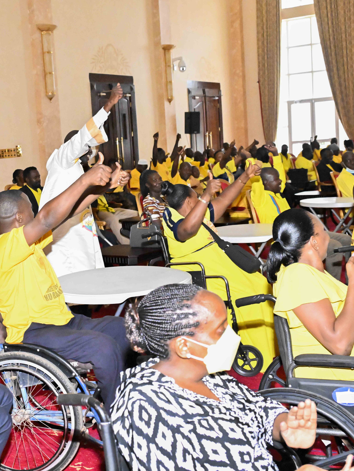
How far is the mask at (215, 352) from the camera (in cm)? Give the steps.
Opposite edges: (186, 356), (240, 342)
Actual size ~ 14.0 cm
Apparent size = sqrt((240 - 186)**2 + (356 - 342)**2) = 56 px
Focal length ~ 710 px
Depth = focal length * actual size / apparent size = 710 * 14.0 / 56 = 177.5 cm
